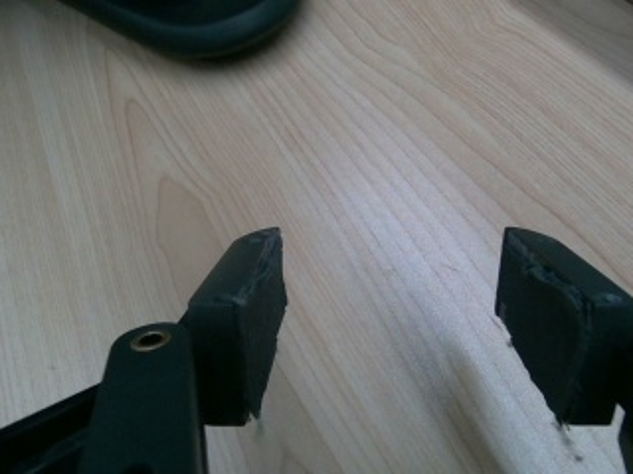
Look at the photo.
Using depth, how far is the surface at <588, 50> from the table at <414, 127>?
approximately 92 millimeters

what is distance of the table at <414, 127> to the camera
approximately 185 millimeters

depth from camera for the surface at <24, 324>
approximately 177 millimeters

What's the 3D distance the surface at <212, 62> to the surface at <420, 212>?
approximately 141 millimeters

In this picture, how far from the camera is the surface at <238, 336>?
approximately 72 millimeters

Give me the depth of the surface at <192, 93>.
approximately 222 millimeters

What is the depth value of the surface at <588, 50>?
approximately 187 millimeters

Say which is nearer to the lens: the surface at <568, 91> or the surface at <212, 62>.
the surface at <568, 91>

